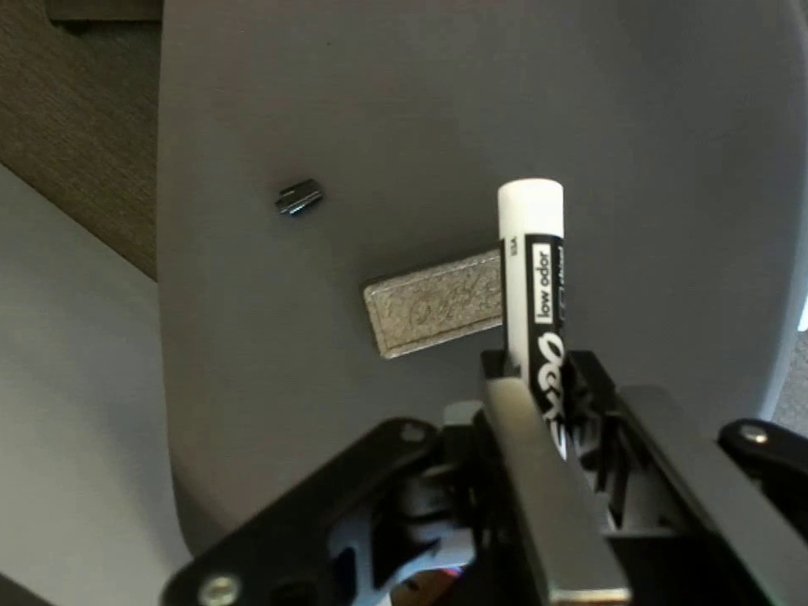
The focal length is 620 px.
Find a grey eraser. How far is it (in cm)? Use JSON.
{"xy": [433, 305], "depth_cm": 40.0}
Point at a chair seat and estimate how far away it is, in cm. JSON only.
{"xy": [291, 422], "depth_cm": 43.3}
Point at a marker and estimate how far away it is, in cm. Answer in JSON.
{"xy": [533, 279], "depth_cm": 15.7}
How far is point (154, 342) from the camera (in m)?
0.878
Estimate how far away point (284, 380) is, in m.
0.426
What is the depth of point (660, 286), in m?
0.457
